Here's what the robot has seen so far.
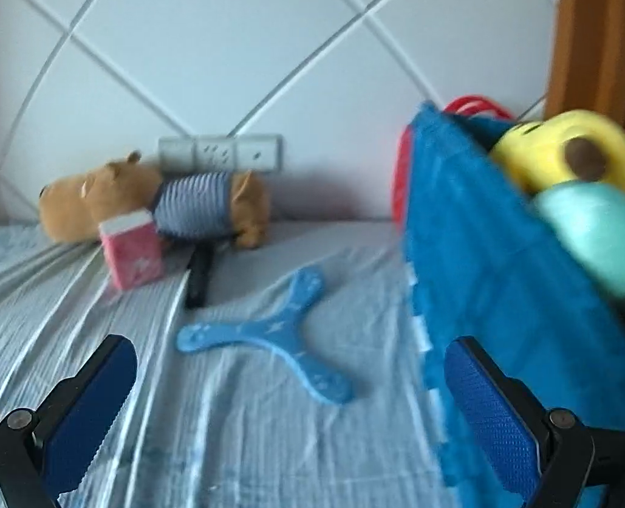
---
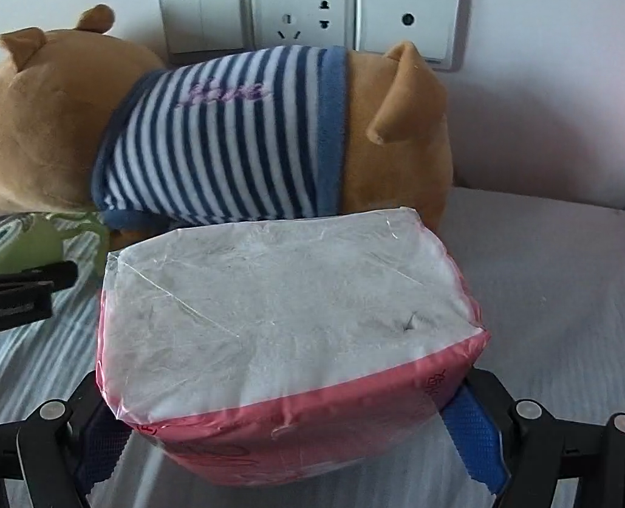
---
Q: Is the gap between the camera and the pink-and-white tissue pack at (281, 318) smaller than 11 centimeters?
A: yes
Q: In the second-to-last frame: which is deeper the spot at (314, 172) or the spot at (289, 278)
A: the spot at (314, 172)
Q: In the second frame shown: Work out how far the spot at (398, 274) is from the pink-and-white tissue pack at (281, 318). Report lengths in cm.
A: 3.0 centimeters
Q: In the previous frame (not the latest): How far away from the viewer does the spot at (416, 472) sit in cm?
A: 36.2 centimeters
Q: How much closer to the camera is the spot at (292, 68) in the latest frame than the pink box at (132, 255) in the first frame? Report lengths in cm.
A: 37.1 centimeters
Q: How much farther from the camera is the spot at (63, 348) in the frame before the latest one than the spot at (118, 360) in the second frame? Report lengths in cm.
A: 39.1 centimeters
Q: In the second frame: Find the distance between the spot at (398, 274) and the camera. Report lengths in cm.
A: 8.8 centimeters
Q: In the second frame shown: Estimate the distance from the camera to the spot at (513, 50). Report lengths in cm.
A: 24.9 centimeters
